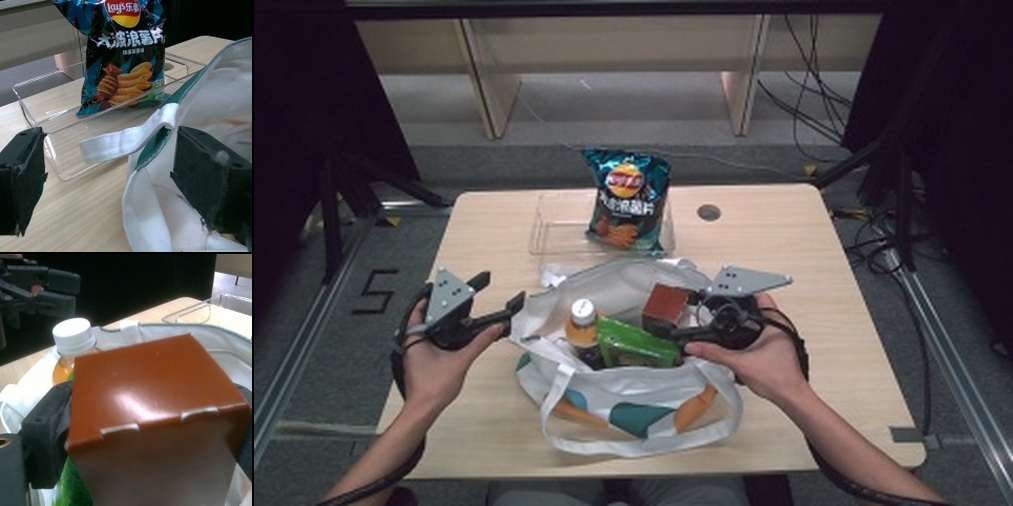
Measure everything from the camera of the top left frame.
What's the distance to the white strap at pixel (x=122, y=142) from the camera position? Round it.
Around 0.20 m.

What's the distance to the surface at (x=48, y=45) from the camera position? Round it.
Around 1.52 m.

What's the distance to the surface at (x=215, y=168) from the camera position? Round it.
Around 0.07 m.

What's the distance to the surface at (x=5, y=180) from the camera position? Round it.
Around 0.06 m.

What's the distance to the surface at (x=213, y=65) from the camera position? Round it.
Around 0.22 m.

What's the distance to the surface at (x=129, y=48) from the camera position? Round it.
Around 0.32 m.

